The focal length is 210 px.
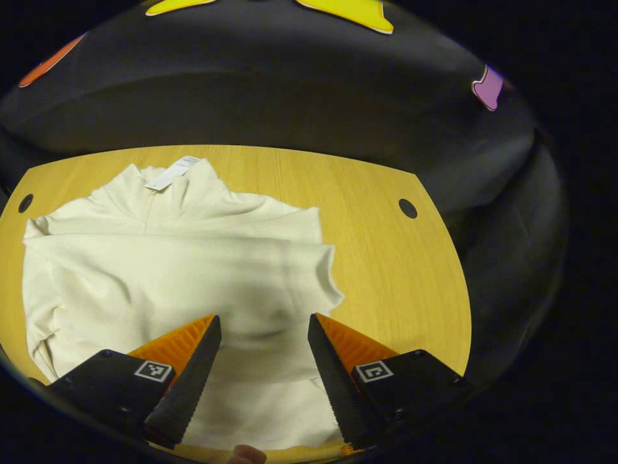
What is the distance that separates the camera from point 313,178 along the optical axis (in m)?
0.395

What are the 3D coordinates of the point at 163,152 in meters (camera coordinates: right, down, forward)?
(-0.282, -0.190, 0.311)

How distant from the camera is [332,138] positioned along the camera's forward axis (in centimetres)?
39.7

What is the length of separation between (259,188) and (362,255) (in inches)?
8.35

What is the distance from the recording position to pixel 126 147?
0.911 feet

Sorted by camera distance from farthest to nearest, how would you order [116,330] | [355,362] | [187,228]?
1. [187,228]
2. [116,330]
3. [355,362]

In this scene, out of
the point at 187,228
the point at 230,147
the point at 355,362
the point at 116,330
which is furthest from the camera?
the point at 230,147

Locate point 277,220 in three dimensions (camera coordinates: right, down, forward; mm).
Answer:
(-46, -20, 297)

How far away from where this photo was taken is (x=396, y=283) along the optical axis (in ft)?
1.102

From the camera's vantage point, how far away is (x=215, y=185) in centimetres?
29.1

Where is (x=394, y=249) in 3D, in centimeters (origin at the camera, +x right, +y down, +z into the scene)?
(17.0, 3.6, 37.8)

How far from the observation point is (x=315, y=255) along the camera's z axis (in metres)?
0.291

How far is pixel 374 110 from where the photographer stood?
310 mm

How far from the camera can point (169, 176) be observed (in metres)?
0.273

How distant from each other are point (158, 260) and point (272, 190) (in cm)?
21.9

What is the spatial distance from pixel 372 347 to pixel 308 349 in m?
0.139

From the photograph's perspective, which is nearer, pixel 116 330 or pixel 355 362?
pixel 355 362

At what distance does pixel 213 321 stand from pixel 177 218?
0.190 m

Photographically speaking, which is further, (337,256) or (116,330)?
(337,256)

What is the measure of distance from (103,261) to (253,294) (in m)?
0.217

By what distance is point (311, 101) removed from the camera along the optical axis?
0.311 meters

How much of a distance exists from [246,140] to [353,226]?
0.293 meters

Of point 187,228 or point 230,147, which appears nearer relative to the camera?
point 187,228
